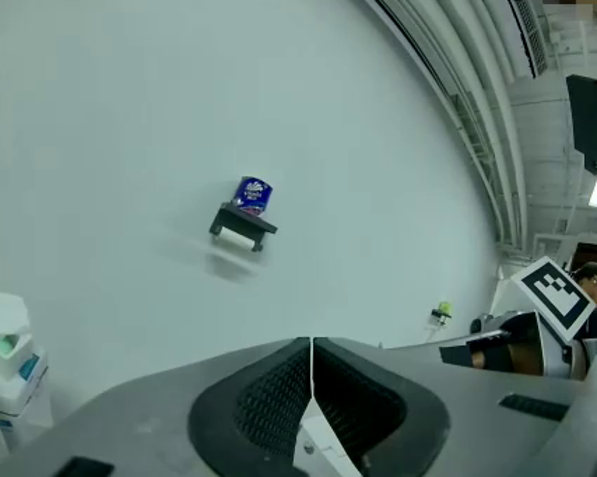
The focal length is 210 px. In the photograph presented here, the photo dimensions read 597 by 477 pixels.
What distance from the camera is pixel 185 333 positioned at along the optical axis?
600 mm

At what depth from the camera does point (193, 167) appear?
0.566 meters

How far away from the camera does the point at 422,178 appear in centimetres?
120.0

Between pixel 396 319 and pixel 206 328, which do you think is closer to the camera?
pixel 206 328

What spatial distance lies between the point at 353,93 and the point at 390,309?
118.3 cm

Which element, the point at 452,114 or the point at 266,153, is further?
the point at 452,114

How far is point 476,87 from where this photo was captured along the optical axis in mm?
942

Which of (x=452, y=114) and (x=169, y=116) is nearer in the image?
(x=169, y=116)

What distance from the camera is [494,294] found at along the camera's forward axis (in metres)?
3.202

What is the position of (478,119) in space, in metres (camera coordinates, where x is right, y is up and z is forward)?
(1.455, 0.965, 1.240)

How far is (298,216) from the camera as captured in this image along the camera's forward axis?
30.24 inches

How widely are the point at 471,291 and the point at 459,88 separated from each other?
2276 millimetres

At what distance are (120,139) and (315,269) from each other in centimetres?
77.8

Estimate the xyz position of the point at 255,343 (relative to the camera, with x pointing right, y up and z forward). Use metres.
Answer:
(-0.162, -0.389, 0.732)

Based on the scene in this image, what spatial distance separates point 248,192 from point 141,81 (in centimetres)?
46.5

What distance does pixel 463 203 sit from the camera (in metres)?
1.647

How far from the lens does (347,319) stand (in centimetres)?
96.5

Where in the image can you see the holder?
(242, 223)
